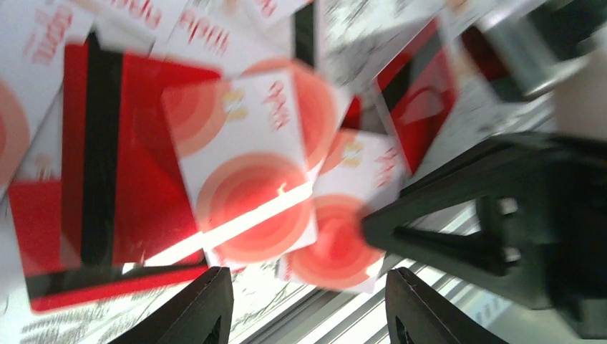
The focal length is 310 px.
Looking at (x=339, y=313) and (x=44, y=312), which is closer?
(x=44, y=312)

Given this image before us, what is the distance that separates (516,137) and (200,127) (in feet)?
0.467

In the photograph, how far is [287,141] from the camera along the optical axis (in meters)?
0.136

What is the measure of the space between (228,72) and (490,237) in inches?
5.64

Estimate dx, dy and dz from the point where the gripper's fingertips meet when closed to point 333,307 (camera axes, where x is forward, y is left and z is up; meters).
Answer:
(0.093, -0.015, -0.049)

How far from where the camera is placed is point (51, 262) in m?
0.118

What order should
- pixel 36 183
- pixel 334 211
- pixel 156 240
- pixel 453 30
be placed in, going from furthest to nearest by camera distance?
pixel 453 30
pixel 334 211
pixel 156 240
pixel 36 183

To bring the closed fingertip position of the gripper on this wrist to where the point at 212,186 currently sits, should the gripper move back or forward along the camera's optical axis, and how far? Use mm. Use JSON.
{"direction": "forward", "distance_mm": 35}

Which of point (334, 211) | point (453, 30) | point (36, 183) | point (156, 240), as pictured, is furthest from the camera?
point (453, 30)

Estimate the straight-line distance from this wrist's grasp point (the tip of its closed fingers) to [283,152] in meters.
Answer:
0.060

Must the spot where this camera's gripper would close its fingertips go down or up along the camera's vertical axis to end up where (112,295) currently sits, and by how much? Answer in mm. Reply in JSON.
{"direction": "down", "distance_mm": 18}

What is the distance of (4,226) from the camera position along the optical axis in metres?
0.109

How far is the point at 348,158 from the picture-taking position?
0.501 ft

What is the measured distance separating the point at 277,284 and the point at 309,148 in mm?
78

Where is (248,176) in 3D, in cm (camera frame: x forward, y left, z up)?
(13.3, 2.4, -0.2)

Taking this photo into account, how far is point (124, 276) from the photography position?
0.130 metres

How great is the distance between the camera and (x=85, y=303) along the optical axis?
0.126 metres

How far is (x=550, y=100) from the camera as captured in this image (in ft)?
0.774

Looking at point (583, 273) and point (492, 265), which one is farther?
point (492, 265)

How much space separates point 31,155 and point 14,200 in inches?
0.67

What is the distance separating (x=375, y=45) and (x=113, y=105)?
0.407 ft

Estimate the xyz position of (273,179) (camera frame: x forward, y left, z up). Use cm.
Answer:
(13.6, 1.4, -0.4)

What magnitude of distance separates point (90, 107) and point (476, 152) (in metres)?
0.166

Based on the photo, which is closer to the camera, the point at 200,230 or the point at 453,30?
the point at 200,230

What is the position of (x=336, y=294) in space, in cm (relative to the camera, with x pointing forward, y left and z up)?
(18.8, -1.9, -7.5)

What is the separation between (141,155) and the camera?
12.1 centimetres

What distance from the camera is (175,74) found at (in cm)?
12.1
